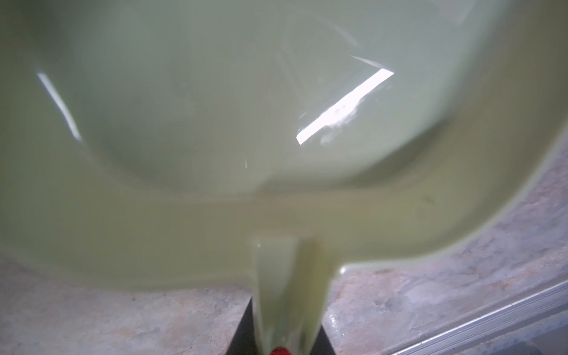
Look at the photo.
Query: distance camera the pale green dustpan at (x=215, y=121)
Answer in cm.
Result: 6.4 cm.
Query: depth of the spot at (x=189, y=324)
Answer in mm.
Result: 103 mm.
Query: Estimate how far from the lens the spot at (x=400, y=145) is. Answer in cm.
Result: 7.4 cm.
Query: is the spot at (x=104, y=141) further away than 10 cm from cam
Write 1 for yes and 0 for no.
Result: 0
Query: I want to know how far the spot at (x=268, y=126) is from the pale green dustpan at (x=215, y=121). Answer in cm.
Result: 1.7 cm.
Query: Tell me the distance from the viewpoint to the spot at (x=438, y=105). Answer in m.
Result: 0.069 m.
